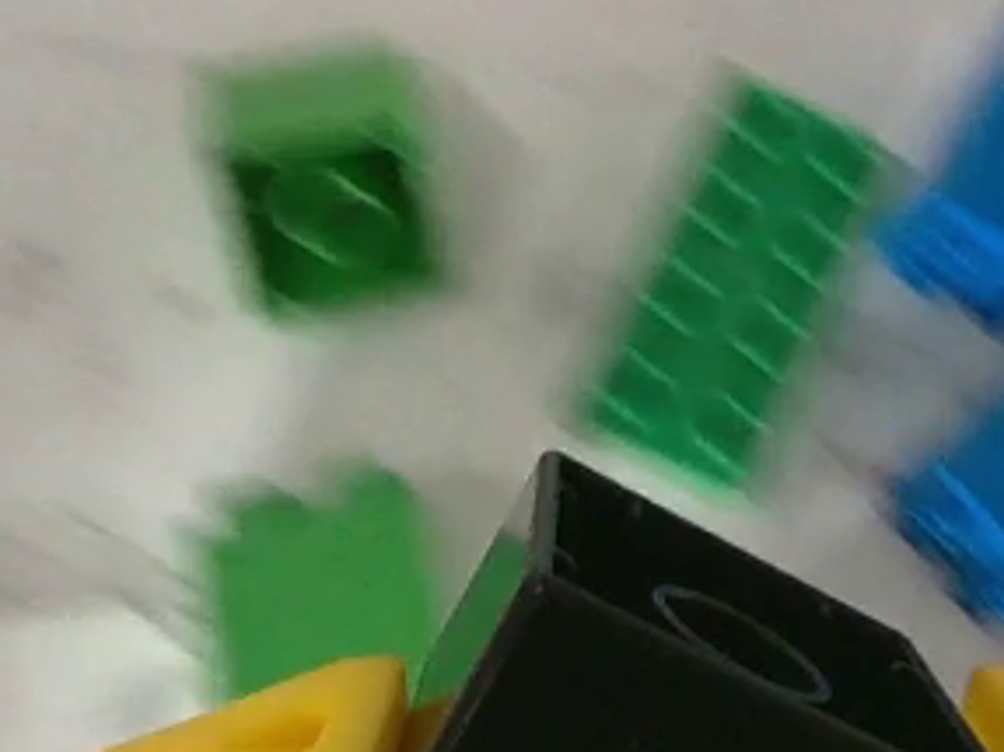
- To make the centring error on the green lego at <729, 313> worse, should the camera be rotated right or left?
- left
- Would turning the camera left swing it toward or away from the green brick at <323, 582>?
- toward
